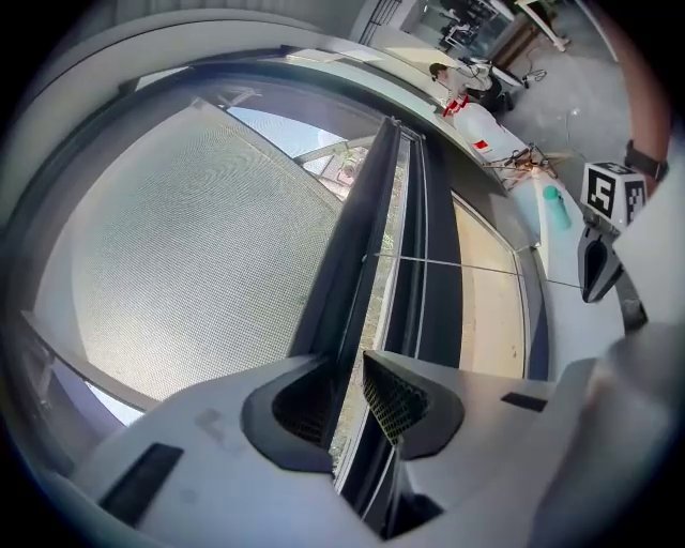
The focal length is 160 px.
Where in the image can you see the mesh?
(181, 247)

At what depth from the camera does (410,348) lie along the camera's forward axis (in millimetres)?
127

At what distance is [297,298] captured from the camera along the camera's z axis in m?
0.47

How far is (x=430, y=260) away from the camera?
0.521 feet

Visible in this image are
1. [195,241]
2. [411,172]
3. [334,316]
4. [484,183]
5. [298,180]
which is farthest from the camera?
[298,180]

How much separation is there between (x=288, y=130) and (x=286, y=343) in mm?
650

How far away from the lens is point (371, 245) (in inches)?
4.99

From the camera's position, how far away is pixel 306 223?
0.53 metres

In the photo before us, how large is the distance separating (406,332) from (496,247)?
2.356 feet

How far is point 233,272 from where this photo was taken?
364mm

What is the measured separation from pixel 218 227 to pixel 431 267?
47.1 cm

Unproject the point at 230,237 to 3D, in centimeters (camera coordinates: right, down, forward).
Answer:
(-30.0, -9.6, 36.6)

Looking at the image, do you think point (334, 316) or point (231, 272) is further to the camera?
point (231, 272)

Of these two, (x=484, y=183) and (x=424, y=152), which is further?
(x=484, y=183)

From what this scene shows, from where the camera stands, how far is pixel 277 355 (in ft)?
1.31

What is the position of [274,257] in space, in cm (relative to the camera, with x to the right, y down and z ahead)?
(-20.4, -4.7, 44.3)

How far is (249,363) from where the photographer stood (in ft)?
1.15

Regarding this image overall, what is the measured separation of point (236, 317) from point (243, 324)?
0.088ft
